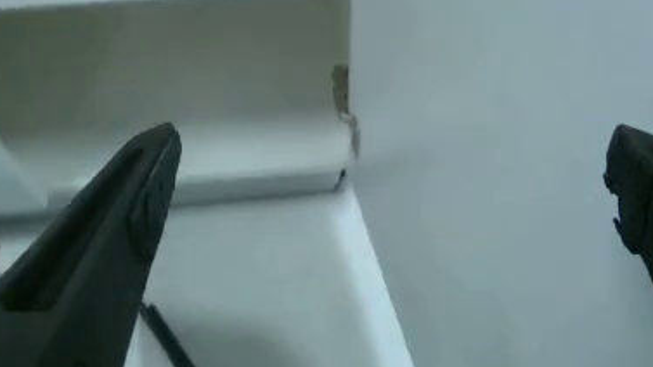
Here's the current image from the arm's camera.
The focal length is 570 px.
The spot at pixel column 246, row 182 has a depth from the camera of 68.8cm.
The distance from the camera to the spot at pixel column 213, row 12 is 68.5cm.
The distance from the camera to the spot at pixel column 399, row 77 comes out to 44.6cm.
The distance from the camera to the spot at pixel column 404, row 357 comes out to 63.3cm.
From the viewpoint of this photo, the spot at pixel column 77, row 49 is 67.1cm away.
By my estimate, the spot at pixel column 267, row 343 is 64.5cm from the camera.
